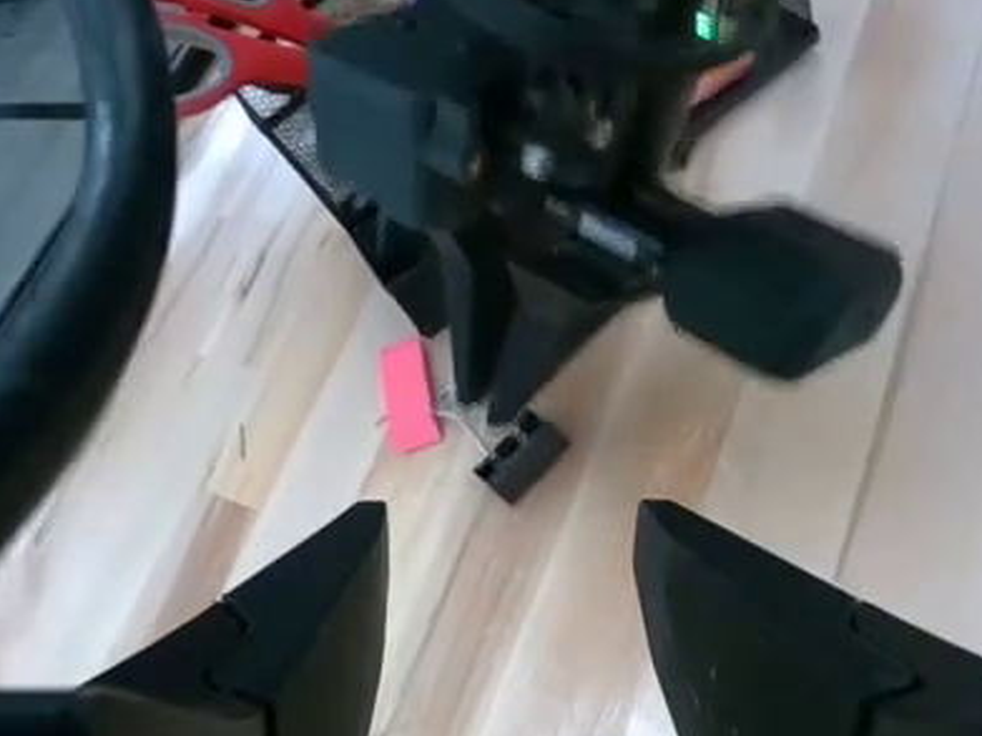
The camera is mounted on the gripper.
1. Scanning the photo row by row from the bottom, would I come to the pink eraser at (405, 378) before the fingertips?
No.
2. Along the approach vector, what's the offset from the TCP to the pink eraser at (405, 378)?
~231 millimeters.
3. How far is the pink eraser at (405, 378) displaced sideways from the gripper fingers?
27 millimeters to the left.
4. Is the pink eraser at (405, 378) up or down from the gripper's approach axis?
Down.
